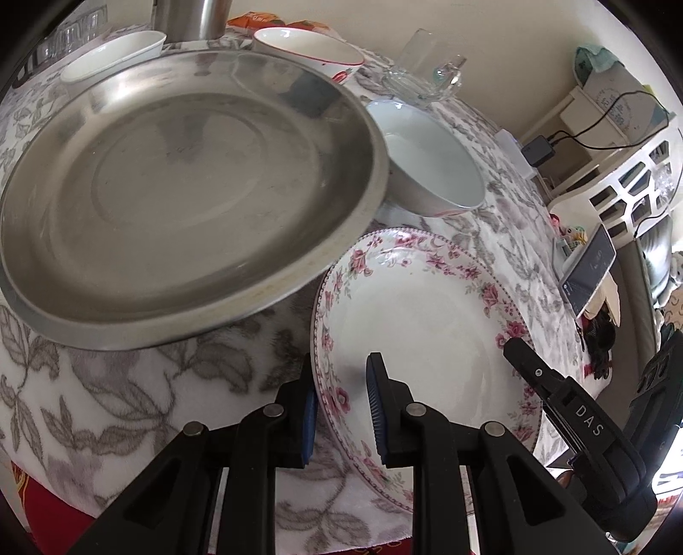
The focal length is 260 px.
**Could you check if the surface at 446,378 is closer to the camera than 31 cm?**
yep

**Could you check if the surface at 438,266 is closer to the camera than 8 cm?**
nope

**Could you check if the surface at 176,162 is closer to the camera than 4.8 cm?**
nope

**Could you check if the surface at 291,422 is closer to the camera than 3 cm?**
nope

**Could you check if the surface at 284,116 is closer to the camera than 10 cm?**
nope

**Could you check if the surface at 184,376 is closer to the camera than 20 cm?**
yep

